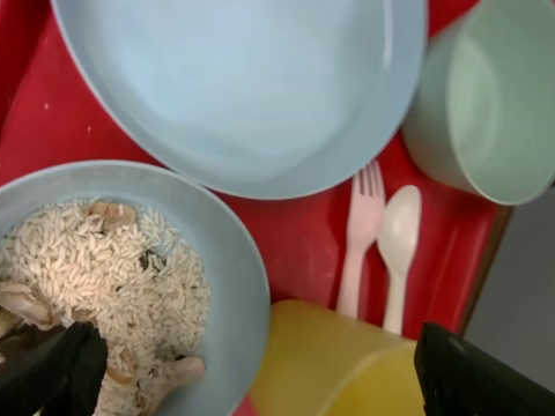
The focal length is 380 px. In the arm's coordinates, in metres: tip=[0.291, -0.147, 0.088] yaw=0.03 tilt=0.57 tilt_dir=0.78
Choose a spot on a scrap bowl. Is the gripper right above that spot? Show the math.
Scrap bowl: pixel (223, 247)
Going straight down, the gripper lands at: (176, 265)
Offset right in the picture ≈ 0.018 m
Offset up in the picture ≈ 0.009 m
Picture right, in the arm's axes = (cos(yaw), sin(yaw)) = (cos(0.03), sin(0.03)) = (1.000, 0.030)
Picture up, in the arm's axes = (-sin(yaw), cos(yaw)) = (-0.030, 1.000)
Move = offset right · picture right + offset up · picture up = 0.018 · (1.000, 0.030) + 0.009 · (-0.030, 1.000) = (0.018, 0.010) m
New position = tip + move = (0.291, -0.147) + (0.018, 0.010) = (0.309, -0.137) m
Length of the move = √(0.018² + 0.010²) = 0.021 m
Lined up (within 0.02 m)? 0.021 ≥ 0.02, so no
